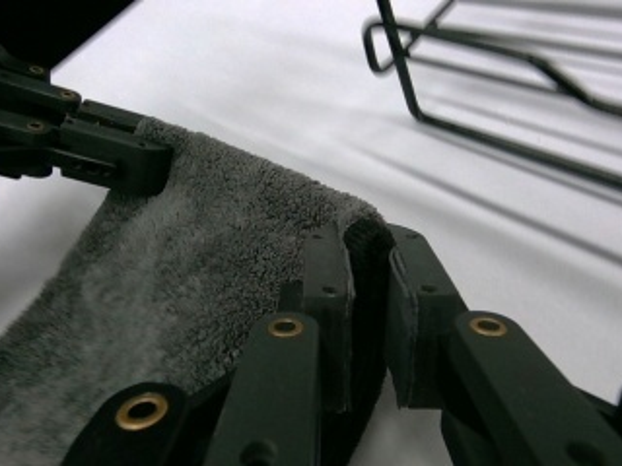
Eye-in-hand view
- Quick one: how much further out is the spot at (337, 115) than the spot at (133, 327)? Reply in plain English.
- Estimated 49 mm.
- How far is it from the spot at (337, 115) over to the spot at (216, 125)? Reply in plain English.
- That's roughly 75 mm.
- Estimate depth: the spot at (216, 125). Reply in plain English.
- About 240 mm from the camera.
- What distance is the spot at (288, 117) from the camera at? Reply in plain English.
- Roughly 219 mm.
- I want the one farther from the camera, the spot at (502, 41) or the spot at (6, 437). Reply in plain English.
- The spot at (502, 41) is farther.
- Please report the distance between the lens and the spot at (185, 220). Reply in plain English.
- I'd say 168 mm.
